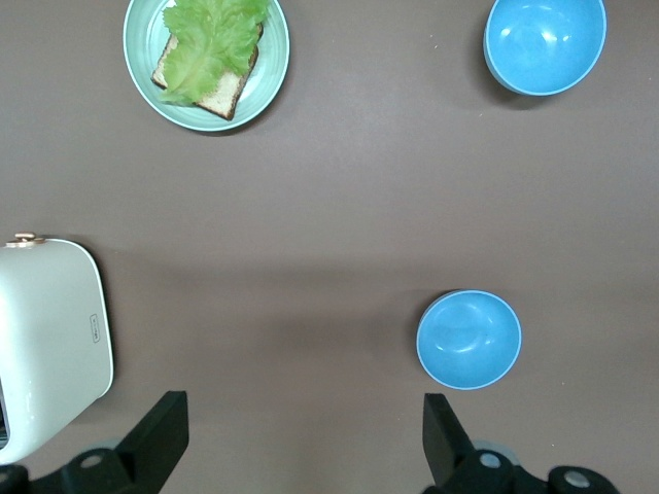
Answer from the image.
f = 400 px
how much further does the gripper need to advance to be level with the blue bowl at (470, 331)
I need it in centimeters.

Roughly 38.2 cm.

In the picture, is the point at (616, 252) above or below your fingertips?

In the picture, the point at (616, 252) is above the fingertips.

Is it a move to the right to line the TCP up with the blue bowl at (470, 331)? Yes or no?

yes

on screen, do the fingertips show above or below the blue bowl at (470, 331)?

In the camera image, the fingertips are below the blue bowl at (470, 331).

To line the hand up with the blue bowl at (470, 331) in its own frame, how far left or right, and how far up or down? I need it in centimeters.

Move 20.0 cm to the right and 8.3 cm down.

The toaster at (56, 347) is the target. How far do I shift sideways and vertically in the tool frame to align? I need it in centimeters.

To center the toaster at (56, 347) on the tool axis, the gripper moves 30.0 cm to the left and 6.9 cm down.

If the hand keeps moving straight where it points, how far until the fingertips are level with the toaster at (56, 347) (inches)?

Something like 10.7 in.

